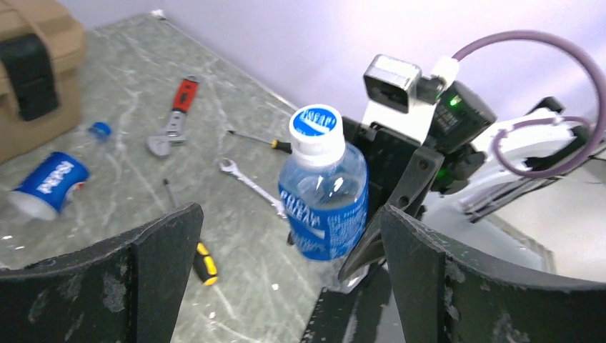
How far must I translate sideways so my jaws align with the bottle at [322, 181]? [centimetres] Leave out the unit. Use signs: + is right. 1.8
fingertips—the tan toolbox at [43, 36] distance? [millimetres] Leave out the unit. 404
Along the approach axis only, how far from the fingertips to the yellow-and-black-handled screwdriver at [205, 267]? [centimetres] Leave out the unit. 9.4
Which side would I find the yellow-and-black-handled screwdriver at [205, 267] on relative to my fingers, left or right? left
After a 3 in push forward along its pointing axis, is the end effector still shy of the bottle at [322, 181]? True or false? False.
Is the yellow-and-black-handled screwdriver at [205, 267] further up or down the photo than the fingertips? Down.
